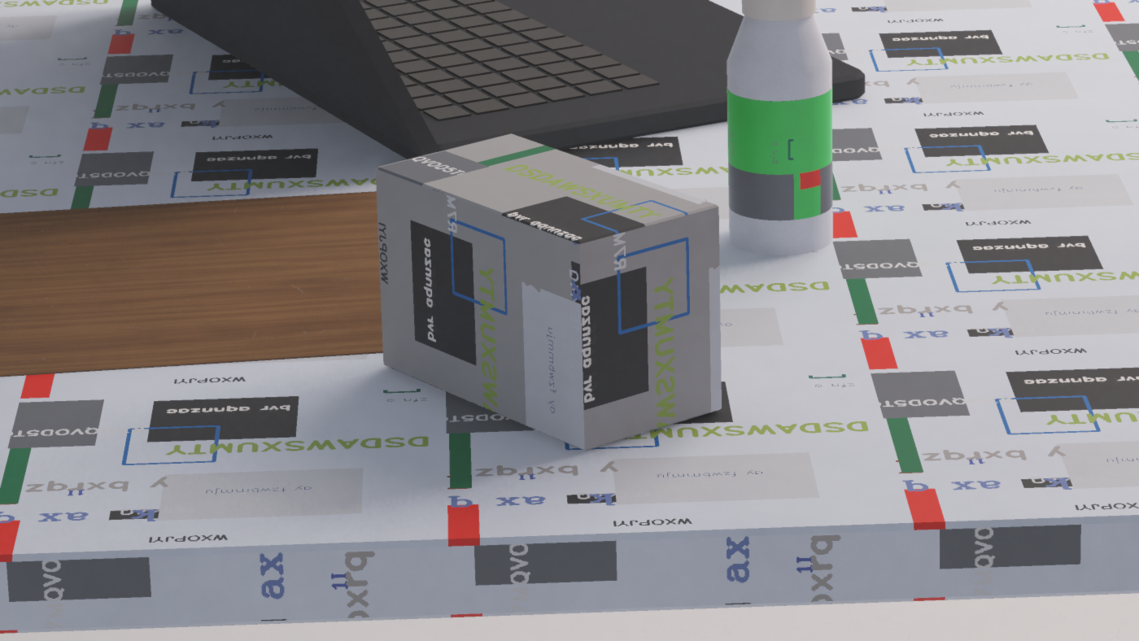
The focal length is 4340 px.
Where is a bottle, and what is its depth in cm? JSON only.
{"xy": [779, 131], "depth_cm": 175.4}
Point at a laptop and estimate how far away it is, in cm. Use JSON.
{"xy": [491, 64], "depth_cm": 200.5}
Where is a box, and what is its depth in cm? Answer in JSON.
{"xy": [551, 289], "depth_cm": 155.7}
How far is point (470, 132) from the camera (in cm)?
190.6
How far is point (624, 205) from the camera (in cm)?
157.6
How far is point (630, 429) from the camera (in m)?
1.575
